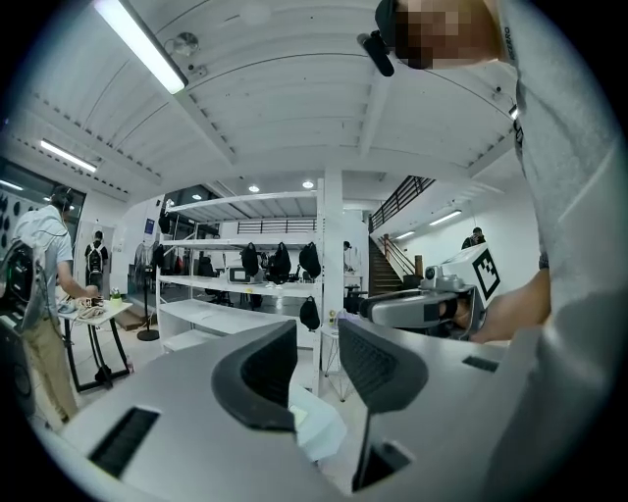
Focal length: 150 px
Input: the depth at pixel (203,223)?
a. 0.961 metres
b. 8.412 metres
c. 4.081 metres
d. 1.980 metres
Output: d. 1.980 metres
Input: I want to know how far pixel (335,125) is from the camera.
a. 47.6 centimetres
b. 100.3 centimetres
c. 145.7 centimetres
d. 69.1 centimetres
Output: c. 145.7 centimetres
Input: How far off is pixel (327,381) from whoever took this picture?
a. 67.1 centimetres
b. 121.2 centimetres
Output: b. 121.2 centimetres
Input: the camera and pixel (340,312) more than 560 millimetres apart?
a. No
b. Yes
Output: b. Yes
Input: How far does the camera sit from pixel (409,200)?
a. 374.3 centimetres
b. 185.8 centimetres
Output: a. 374.3 centimetres
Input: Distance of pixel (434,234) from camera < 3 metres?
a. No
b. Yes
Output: a. No
